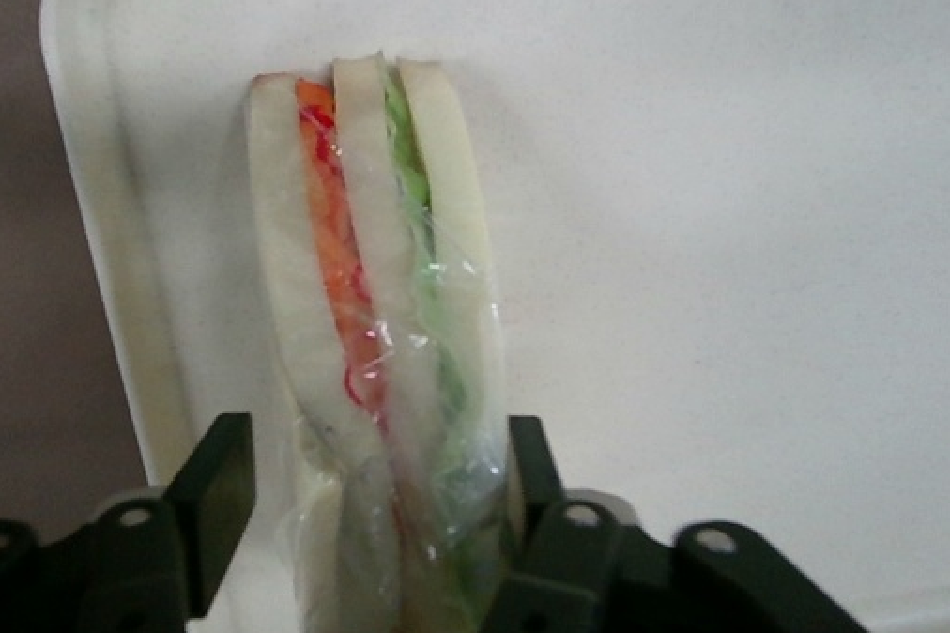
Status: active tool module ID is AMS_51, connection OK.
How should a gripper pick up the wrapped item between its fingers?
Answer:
Close on its sides gently so the soft bread isn't crushed and the wrap doesn't tear.
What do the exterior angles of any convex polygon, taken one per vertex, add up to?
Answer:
They always add up to 360 degrees.
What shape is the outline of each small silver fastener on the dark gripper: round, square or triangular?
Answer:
Round
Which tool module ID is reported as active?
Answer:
AMS_51
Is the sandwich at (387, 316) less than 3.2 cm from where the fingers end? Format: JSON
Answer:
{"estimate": false}
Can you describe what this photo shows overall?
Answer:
A sandwich in clear plastic wrap lies on a white, tray-like surface, with orange-red filling in one layer and green filling in another. Dark gripper fingers reach in from the bottom on either side of it. A strip of brown surface is visible at the left edge.
